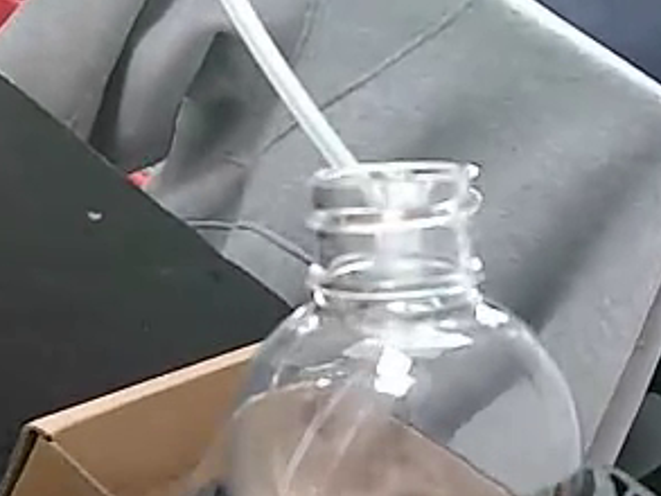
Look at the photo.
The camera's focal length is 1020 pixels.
Please tell me the depth of the spot at pixel (x=249, y=73) as seen from the camera. Report lengths in cm. Answer in a sentence.

The spot at pixel (x=249, y=73) sits about 68.5 cm away.

Estimate, in the real 3D scene, the distance from the spot at pixel (x=443, y=355) to the spot at pixel (x=222, y=348). Report lengths in cm. Answer in a sentence.

It's about 34.6 cm.

how far away is the spot at pixel (x=558, y=443) from the camera in this shot
Report lengths in cm. Answer in a sentence.

I'd say 12.1 cm.

How far away does the spot at pixel (x=443, y=355) sit from the point where this was shot? Report lengths in cm. Tell me briefly.

Roughly 11.6 cm.

